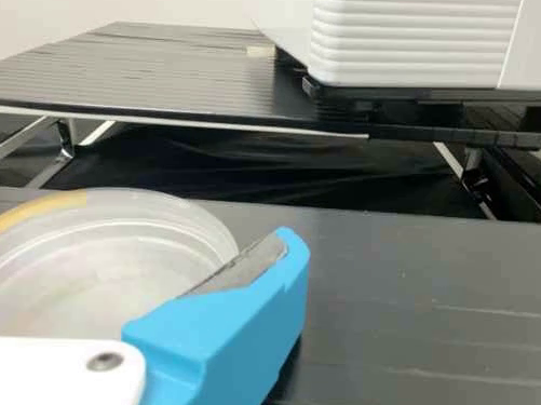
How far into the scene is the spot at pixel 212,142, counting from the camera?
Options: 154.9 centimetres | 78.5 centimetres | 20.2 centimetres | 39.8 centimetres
78.5 centimetres
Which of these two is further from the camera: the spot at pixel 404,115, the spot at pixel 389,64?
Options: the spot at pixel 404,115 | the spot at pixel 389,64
the spot at pixel 404,115
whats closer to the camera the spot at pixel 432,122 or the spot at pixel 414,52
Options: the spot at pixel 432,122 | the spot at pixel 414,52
the spot at pixel 414,52
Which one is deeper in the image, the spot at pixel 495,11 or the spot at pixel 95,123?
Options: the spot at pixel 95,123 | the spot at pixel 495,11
the spot at pixel 95,123
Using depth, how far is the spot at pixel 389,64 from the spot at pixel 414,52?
1.7 centimetres.
